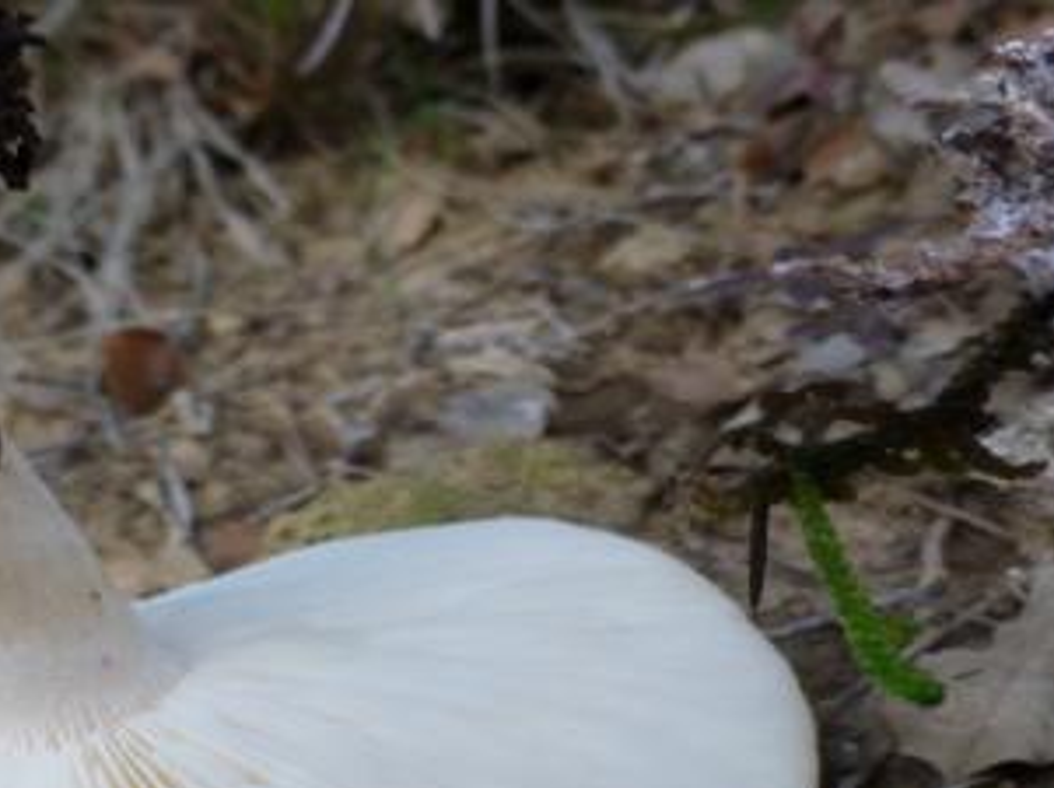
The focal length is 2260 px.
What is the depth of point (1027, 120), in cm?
14.4
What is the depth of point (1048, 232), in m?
0.142
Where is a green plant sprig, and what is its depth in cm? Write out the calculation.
Position in the image: (856, 604)
Edges: (793, 474), (915, 702)
Apparent size = √((915 - 793)² + (702 - 474)²) = 259 px
True size ≈ 2.1 cm
Depth = focal length · true size / apparent size = 2260 · 2.1 / 259 = 18.3 cm
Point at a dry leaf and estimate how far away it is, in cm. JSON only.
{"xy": [1027, 674], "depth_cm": 19.5}
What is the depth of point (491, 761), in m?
0.172
